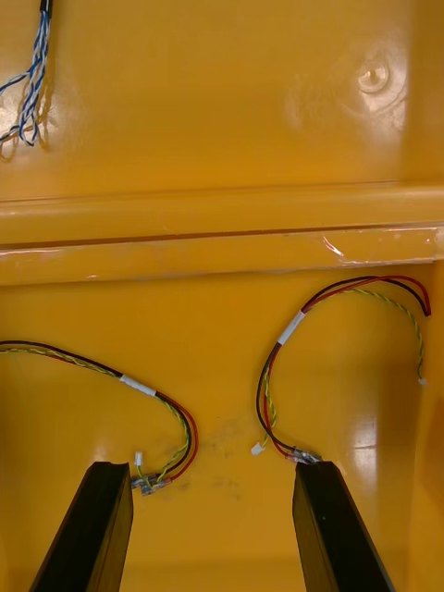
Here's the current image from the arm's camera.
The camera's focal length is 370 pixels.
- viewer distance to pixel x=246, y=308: 22.4 cm
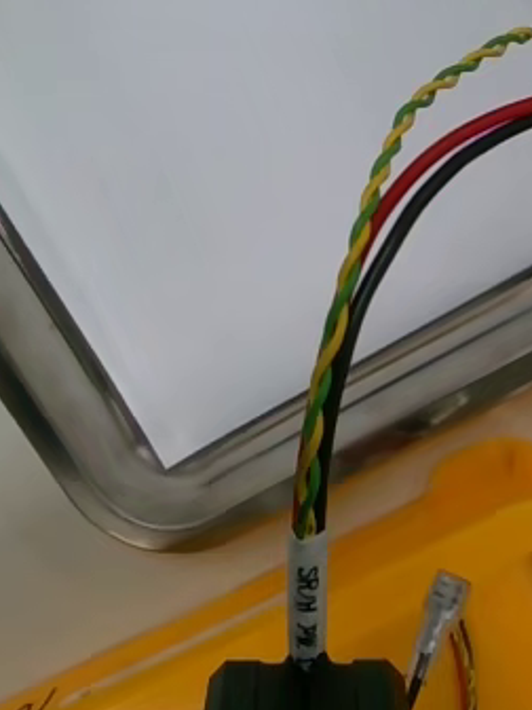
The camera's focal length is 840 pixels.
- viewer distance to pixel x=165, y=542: 28.5 cm
